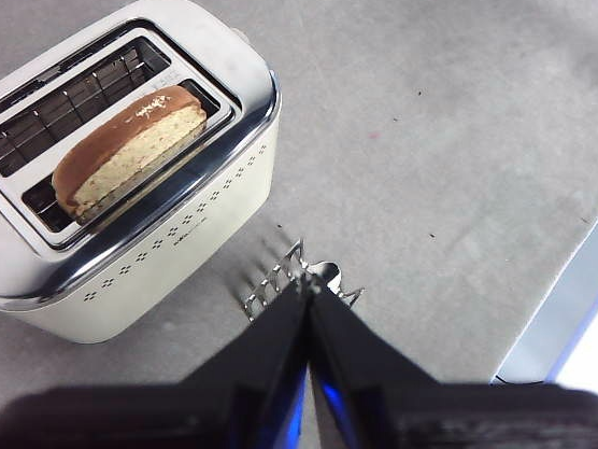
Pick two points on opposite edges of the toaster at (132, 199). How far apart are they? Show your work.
Physical size ≈ 21.6 cm
Edges: (29, 62), (189, 275)
Apparent size = √((189 - 29)² + (275 - 62)²) = 266 px
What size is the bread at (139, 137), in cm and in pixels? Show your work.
Physical size ≈ 10.1 cm
Edges: (58, 203), (192, 95)
Apparent size = √((192 - 58)² + (203 - 95)²) = 172 px
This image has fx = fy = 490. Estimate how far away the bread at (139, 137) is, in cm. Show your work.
Depth = focal length × physical size / apparent size = 490 × 10.1 / 172 = 28.8 cm
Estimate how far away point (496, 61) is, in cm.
63.9
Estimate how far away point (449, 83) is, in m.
0.618
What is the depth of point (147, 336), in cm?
45.8
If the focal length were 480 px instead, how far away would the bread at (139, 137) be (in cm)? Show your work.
Depth = focal length × physical size / apparent size = 480 × 10.1 / 172 = 28.2 cm
